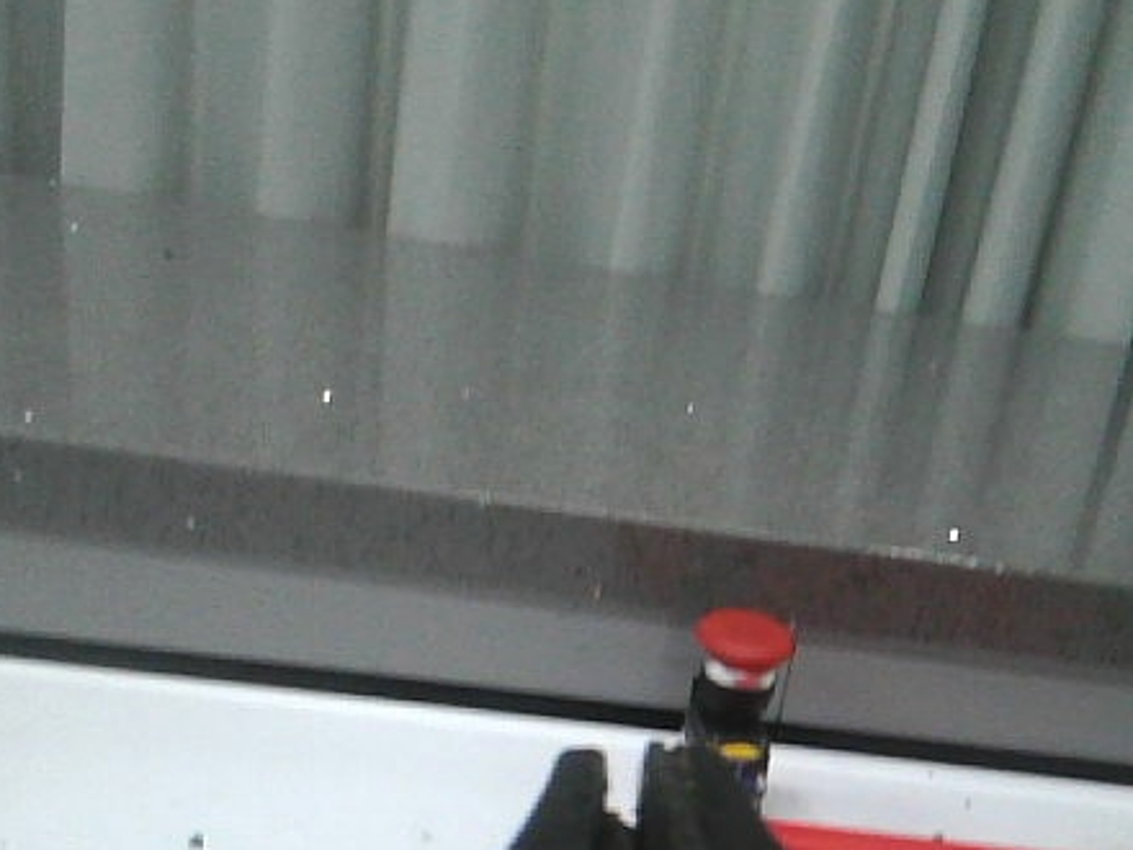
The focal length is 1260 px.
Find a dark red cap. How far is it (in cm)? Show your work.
Location: (742, 640)
Edge pixels: (699, 640), (794, 640)
Size in pixels = 794 - 699 = 95 px
Actual size ~ 3.7 cm
Distance from the camera = focal length * actual size / size in pixels = 1260 * 3.7 / 95 = 49.1 cm
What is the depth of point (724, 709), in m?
0.480
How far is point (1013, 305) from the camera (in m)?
1.175
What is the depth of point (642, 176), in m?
1.106
